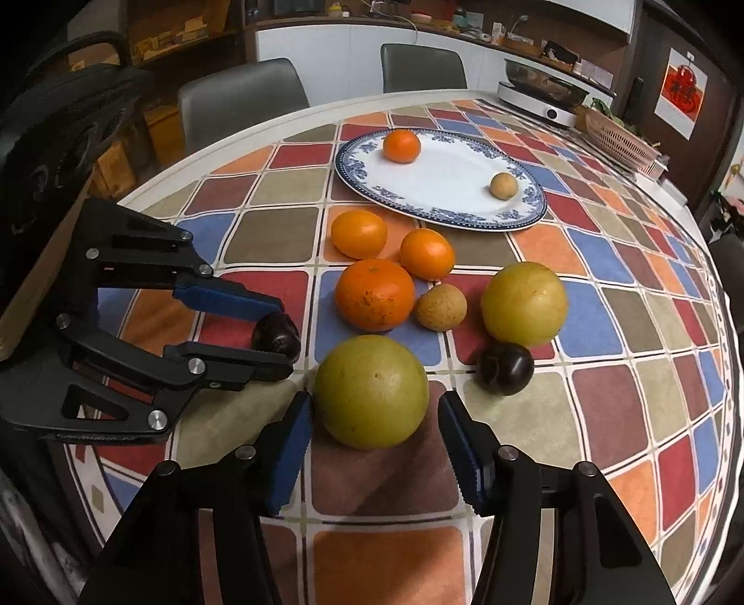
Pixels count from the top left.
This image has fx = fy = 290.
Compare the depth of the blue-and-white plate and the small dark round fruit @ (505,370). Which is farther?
The blue-and-white plate.

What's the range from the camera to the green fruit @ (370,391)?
~0.097 m.

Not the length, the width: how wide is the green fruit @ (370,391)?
~0.045 m.

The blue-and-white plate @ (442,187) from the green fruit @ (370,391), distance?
~0.224 m.

